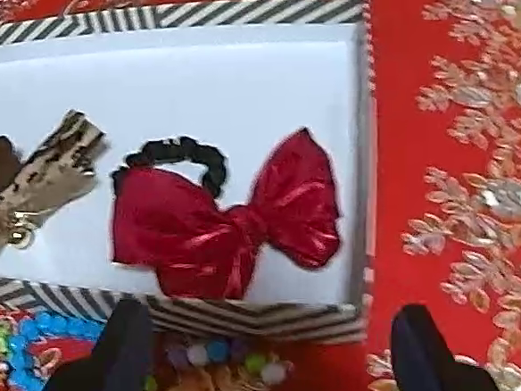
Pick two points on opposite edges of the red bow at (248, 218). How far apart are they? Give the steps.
Actual size: about 10.8 cm
Edges: (112, 250), (335, 198)
Size in pixels = sqrt((335 - 112)^2 + (250 - 198)^2) = 229 px
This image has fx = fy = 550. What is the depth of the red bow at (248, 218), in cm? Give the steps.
Distance from the camera = focal length * actual size / size in pixels = 550 * 10.8 / 229 = 25.9 cm
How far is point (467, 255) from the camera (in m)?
0.246
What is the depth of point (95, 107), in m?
0.356
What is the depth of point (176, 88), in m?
0.356
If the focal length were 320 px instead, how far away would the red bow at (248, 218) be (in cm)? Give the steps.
Distance from the camera = focal length * actual size / size in pixels = 320 * 10.8 / 229 = 15.1 cm
